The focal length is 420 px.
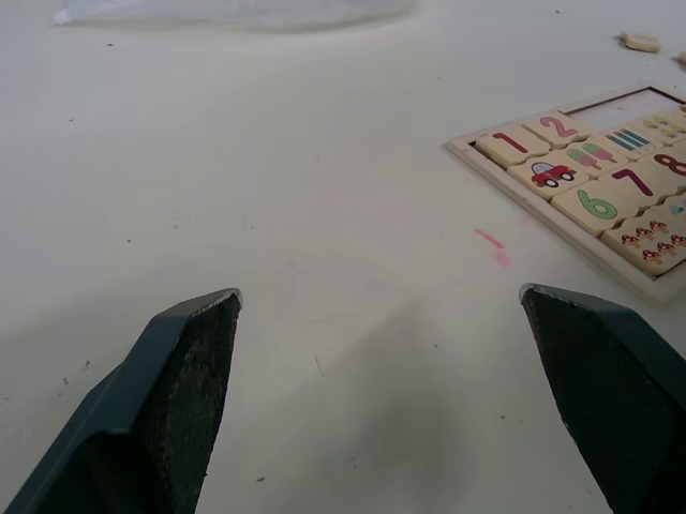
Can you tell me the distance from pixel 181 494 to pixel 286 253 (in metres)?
0.11

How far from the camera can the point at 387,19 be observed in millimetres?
366

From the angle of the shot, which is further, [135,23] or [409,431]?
[135,23]

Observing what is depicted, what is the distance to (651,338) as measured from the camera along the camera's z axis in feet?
0.23

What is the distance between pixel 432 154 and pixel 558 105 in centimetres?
12.2

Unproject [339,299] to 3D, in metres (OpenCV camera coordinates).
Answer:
(-0.002, 0.015, 0.154)

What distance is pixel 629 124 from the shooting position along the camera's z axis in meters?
0.26

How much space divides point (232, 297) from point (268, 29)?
0.29m

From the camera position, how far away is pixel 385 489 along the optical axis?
112 mm

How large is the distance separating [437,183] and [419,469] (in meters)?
0.14

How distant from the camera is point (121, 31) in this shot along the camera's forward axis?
0.986 ft

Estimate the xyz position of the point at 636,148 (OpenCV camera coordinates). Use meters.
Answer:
(0.168, -0.063, 0.240)

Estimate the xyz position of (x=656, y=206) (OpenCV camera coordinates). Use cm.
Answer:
(15.2, -2.5, 20.2)

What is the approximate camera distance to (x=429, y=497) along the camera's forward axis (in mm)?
111

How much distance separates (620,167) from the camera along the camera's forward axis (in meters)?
0.22

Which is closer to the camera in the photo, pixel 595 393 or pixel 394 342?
pixel 595 393

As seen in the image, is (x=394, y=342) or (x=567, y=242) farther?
(x=567, y=242)

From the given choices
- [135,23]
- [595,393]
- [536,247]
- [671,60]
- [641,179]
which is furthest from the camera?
[671,60]

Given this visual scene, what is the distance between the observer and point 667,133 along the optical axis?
0.26 metres

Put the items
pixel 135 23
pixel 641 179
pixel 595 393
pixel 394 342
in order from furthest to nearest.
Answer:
pixel 135 23 > pixel 641 179 > pixel 394 342 > pixel 595 393

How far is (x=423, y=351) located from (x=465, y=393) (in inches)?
0.73

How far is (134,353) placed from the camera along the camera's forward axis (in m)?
0.07

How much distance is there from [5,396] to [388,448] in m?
0.11
